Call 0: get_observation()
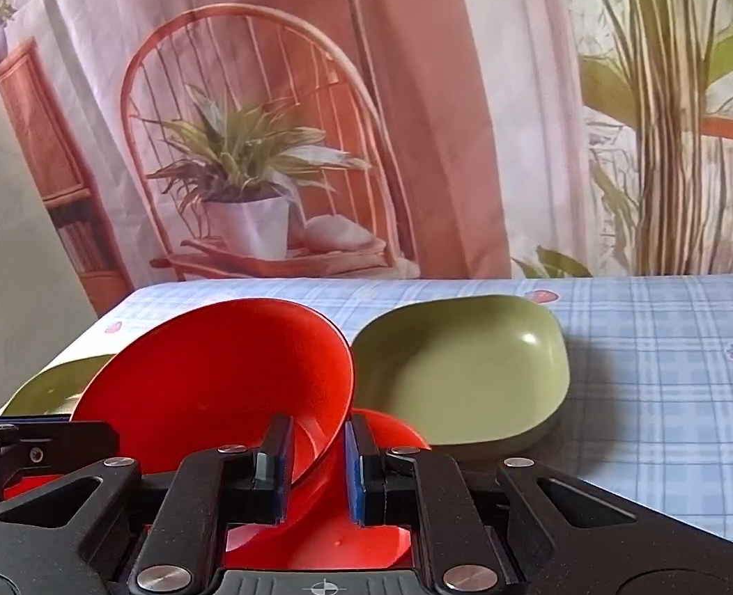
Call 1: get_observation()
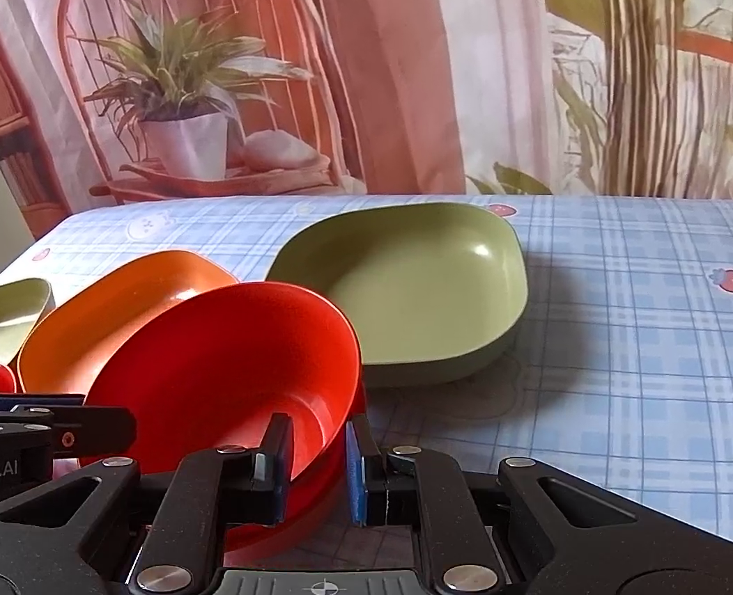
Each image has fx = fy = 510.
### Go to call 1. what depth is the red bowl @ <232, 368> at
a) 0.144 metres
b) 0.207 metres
b) 0.207 metres

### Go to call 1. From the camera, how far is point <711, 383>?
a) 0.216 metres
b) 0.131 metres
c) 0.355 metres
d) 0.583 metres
a) 0.216 metres

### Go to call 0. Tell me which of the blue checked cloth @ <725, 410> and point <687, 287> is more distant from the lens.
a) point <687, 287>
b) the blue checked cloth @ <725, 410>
a) point <687, 287>

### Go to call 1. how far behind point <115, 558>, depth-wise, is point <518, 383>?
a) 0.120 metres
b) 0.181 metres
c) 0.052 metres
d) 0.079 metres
b) 0.181 metres

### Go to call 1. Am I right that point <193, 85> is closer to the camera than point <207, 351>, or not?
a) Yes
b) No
b) No

